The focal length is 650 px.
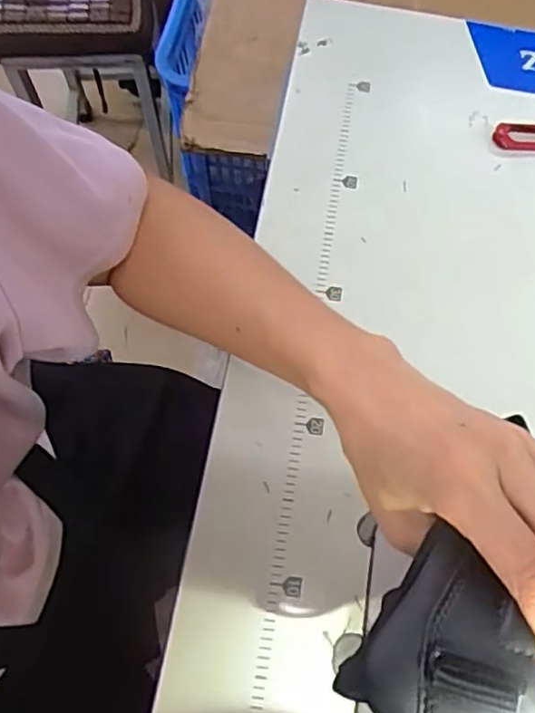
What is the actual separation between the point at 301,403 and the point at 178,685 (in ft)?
0.587

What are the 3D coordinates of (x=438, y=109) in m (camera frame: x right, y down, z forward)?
(0.144, -0.209, 0.528)

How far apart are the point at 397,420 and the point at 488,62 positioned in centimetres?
44.2

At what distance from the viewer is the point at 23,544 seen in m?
0.515

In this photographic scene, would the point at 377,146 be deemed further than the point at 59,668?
No

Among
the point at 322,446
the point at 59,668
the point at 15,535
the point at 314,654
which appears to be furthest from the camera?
the point at 59,668

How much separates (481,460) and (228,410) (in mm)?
231

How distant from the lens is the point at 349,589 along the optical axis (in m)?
0.397

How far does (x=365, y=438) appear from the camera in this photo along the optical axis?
0.932 ft

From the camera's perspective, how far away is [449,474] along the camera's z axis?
23.3cm

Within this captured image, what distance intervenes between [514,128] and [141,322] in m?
0.872

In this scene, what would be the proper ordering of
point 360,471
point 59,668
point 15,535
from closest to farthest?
1. point 360,471
2. point 15,535
3. point 59,668

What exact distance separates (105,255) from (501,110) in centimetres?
36.5

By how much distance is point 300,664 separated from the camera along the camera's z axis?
385mm

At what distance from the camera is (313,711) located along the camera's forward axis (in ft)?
1.237

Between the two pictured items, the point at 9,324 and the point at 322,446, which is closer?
the point at 9,324

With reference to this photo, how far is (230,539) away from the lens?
41.4 centimetres

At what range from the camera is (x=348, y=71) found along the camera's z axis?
1.792 feet

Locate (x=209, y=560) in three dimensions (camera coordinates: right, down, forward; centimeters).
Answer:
(-3.5, 12.4, 40.9)

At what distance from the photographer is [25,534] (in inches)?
20.35

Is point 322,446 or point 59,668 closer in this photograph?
point 322,446

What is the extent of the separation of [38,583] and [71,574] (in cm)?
7.8

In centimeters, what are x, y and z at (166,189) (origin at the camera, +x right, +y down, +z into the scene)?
(-6.1, -10.2, 39.9)
